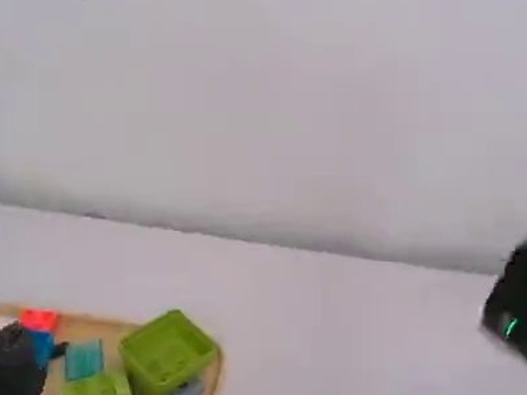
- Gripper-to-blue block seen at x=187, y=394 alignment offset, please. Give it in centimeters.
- 9.1 cm to the left and 30.6 cm down should do it.
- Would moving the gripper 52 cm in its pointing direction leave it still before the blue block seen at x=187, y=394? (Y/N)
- N
